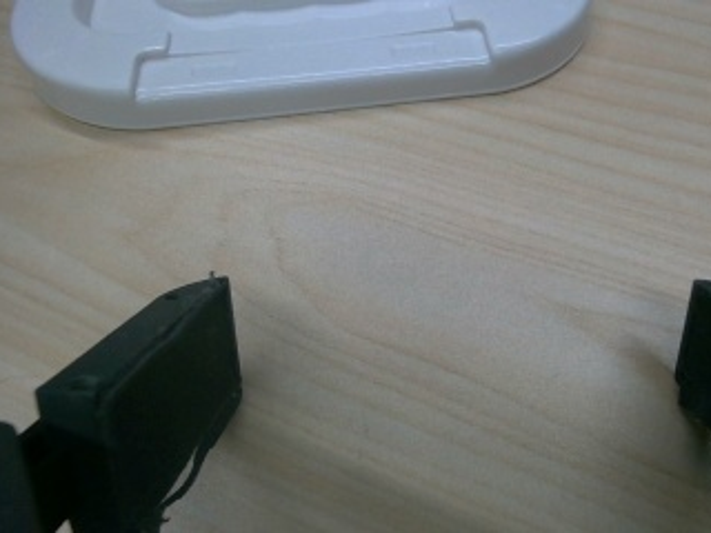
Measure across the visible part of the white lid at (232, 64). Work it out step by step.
True span ≈ 14.4 cm
Edges: (25, 64), (563, 64)
Apparent span = 563 − 25 = 538 px
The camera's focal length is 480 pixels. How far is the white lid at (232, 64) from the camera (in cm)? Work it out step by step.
Depth = focal length × true span ÷ apparent span = 480 × 14.4 ÷ 538 = 12.8 cm
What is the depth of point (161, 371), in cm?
6.2
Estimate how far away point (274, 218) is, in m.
0.116
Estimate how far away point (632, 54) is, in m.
0.143
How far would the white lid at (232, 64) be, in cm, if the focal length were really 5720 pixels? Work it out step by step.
Depth = focal length × true span ÷ apparent span = 5720 × 14.4 ÷ 538 = 153.1 cm
